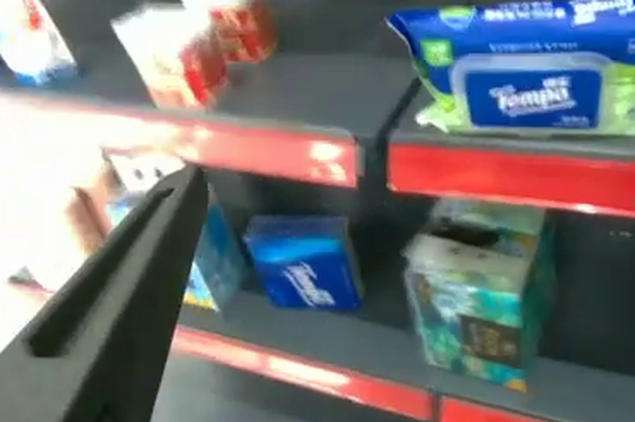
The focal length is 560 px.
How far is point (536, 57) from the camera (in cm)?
37.2
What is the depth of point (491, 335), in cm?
61.8
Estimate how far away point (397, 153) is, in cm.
45.4
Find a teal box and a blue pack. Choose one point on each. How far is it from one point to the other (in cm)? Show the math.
Teal box: at (479, 271), depth ≈ 58.5 cm
Blue pack: at (301, 247), depth ≈ 72.8 cm
Offset across the image ≈ 20.8 cm
Depth offset = 72.8 - 58.5 = 14.3 cm
Straight-line distance = sqrt(offset across the image^2 + depth offset^2) = sqrt(20.8^2 + 14.3^2) = 25.2 cm
